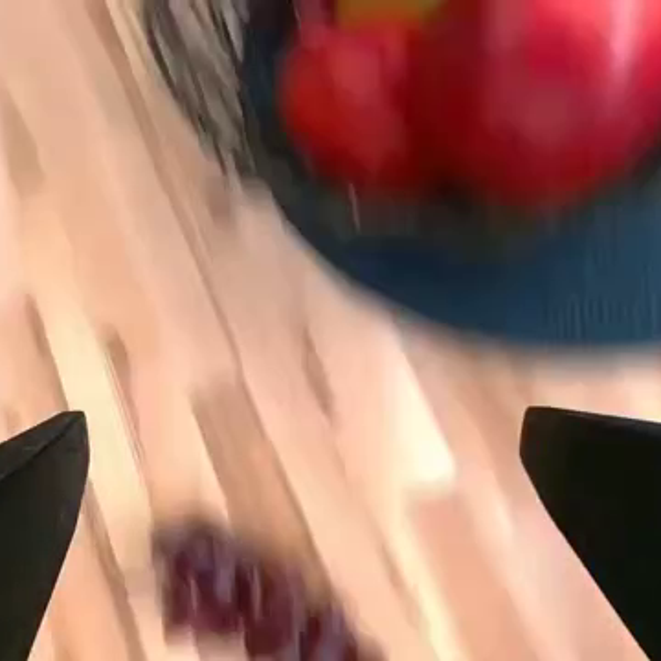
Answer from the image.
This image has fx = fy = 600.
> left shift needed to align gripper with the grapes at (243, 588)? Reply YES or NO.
YES
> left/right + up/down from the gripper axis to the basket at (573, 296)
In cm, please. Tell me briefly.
It's 14.4 cm to the right and 2.8 cm down.
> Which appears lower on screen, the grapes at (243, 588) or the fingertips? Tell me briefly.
The grapes at (243, 588) is lower in the camera image.
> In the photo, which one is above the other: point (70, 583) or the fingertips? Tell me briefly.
In the photo, the fingertips are above point (70, 583).
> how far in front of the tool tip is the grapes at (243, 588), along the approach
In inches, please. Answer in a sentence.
The gripper's remaining advance to be level with the grapes at (243, 588) is 6.3 in.
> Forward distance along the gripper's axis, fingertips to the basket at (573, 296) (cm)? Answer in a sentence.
The axial distance from the jaws to the basket at (573, 296) is 17.8 cm.
